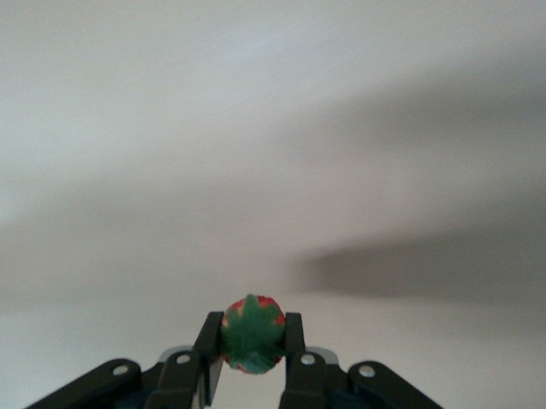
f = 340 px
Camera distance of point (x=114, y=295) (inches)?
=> 10.9 in
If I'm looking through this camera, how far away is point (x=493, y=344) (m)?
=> 0.194 m
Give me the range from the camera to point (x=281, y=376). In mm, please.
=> 252 mm
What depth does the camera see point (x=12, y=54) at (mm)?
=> 230 mm
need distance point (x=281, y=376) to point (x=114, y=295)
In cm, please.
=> 14.6 cm
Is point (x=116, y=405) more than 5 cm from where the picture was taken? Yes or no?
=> yes
